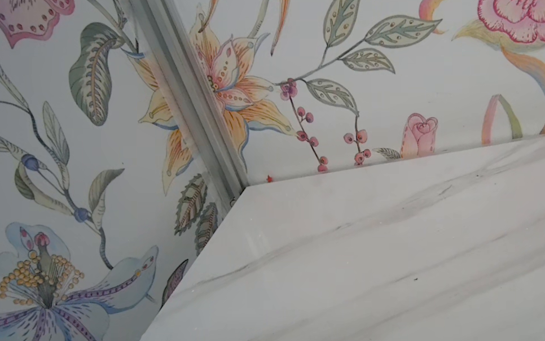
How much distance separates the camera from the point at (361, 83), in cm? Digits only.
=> 48.6
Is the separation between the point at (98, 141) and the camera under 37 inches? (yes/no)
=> yes
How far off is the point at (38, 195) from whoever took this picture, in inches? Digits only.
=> 14.8
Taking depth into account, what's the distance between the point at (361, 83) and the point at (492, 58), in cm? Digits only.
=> 16.3
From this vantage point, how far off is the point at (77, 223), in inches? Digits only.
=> 15.7
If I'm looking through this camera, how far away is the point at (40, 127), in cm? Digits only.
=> 38.8
